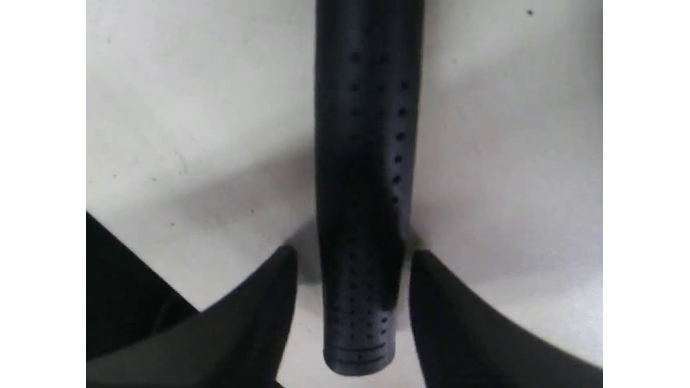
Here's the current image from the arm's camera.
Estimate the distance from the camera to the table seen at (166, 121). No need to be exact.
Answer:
10 centimeters
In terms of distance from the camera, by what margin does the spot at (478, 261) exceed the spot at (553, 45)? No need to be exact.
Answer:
4 centimeters
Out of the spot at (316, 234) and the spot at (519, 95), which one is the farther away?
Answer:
the spot at (316, 234)
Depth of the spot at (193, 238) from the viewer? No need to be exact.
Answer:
13 centimeters
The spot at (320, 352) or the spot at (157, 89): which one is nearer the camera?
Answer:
the spot at (157, 89)
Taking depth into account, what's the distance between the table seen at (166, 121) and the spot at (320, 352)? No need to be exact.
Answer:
11 centimeters
